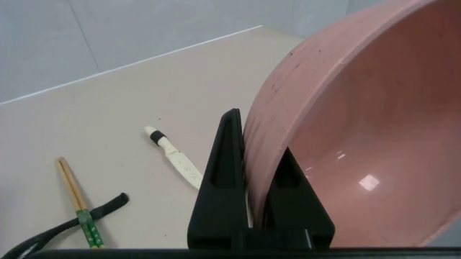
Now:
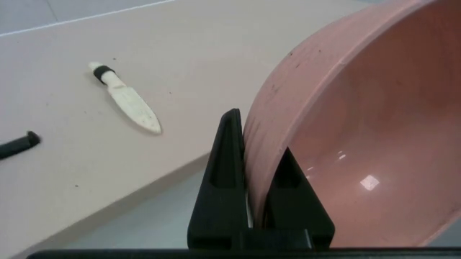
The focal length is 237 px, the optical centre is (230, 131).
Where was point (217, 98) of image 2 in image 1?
hidden
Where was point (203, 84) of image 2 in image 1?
hidden
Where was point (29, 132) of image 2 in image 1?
[121, 193]
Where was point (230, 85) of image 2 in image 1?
hidden
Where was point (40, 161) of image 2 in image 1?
[134, 218]
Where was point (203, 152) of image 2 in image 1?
hidden
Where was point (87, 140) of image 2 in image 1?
[162, 201]
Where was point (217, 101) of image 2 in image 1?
hidden
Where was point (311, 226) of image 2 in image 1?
on the gripper
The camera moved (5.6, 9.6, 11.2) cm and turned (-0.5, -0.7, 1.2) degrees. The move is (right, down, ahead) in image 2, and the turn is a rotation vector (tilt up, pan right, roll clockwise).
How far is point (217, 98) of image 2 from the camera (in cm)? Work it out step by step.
Match in image 1: hidden, so can't triangulate
Depth by eye ≈ 30.4 cm
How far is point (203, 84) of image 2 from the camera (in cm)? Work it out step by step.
Match in image 1: hidden, so can't triangulate
Depth by eye ≈ 34.1 cm
